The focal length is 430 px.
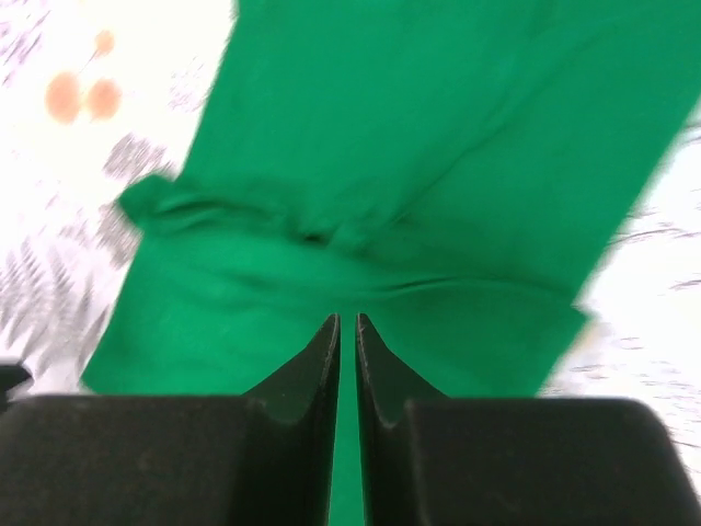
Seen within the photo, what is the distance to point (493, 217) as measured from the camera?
0.658 feet

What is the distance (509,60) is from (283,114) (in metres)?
0.119

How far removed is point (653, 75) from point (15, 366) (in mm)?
317

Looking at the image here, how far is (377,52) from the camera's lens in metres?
0.215

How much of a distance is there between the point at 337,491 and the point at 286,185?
170 millimetres

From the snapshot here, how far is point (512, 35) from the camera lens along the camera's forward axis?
193mm

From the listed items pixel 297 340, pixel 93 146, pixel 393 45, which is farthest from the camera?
pixel 93 146

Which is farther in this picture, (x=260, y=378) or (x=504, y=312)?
(x=260, y=378)

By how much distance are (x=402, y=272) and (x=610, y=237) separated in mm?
94

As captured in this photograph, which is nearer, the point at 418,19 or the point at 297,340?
the point at 418,19

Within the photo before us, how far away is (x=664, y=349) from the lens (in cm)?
18.2

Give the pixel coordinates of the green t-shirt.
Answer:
(438,164)

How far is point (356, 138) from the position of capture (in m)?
0.221

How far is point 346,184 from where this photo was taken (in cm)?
22.3

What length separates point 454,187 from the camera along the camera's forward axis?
206 millimetres

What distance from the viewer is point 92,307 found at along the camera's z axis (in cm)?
30.7

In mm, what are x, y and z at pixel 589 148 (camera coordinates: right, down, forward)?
(103, -52, 185)

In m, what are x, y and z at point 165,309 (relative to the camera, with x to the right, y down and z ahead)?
(-0.114, 0.026, 0.265)
